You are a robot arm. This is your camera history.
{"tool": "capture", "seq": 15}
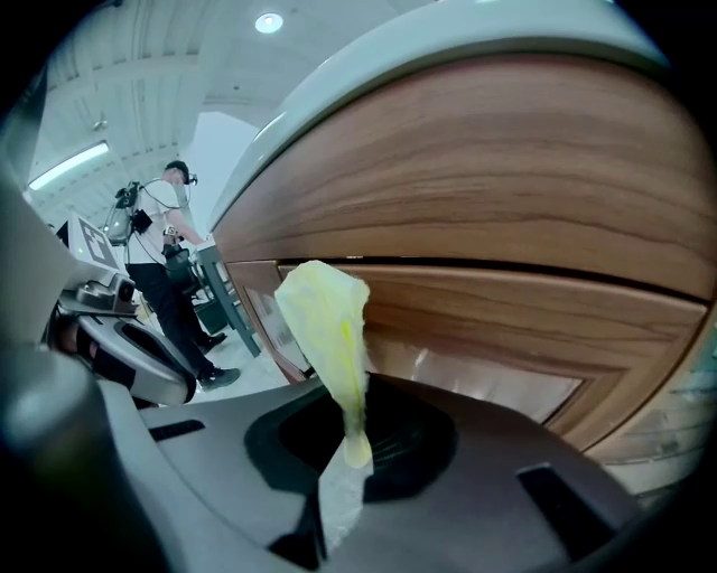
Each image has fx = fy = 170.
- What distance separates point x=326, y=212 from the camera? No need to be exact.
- 3 inches
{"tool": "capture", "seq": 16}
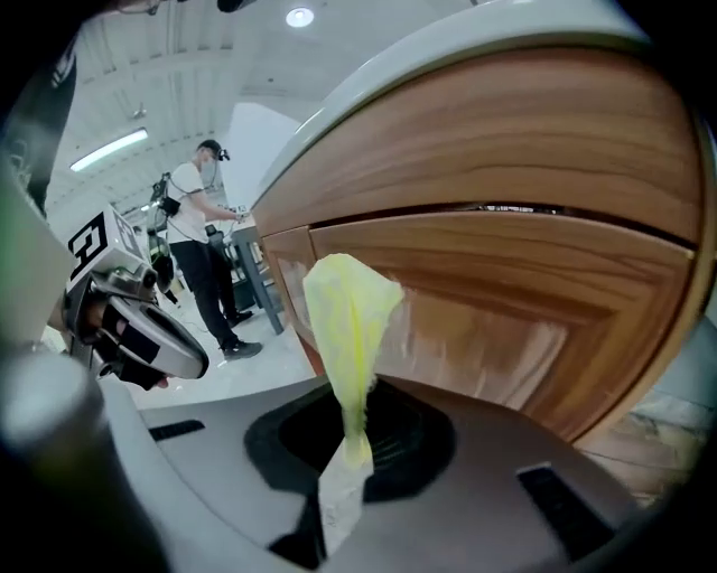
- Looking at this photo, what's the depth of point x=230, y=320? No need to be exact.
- 54 inches
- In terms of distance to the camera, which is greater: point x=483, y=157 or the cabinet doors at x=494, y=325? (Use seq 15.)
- The cabinet doors at x=494, y=325
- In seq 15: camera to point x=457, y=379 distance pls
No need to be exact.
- 3 inches
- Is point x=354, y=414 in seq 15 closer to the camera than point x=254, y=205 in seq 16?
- Yes
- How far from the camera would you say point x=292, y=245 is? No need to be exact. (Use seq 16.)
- 9 inches
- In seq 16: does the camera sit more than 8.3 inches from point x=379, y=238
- No
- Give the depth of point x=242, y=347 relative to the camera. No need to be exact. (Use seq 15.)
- 44 inches
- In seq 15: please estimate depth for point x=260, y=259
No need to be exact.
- 7 inches
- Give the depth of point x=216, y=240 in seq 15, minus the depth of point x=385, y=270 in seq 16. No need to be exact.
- 6 inches
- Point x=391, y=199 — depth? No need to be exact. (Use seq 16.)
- 4 inches
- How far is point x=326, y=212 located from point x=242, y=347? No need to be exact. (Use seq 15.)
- 57 inches
